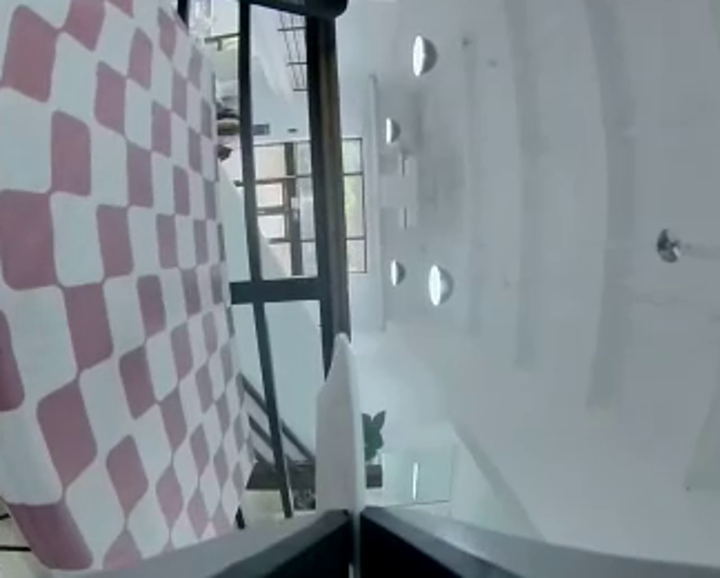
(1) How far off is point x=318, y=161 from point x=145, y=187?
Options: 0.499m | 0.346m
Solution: 0.499m
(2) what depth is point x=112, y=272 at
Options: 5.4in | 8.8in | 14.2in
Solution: 14.2in
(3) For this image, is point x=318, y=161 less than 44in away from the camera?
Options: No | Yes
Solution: Yes
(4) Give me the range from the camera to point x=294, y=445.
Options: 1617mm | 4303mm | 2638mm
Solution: 2638mm
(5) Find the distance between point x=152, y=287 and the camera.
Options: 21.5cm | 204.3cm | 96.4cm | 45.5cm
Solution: 45.5cm
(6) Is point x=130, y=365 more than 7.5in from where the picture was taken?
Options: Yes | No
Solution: Yes
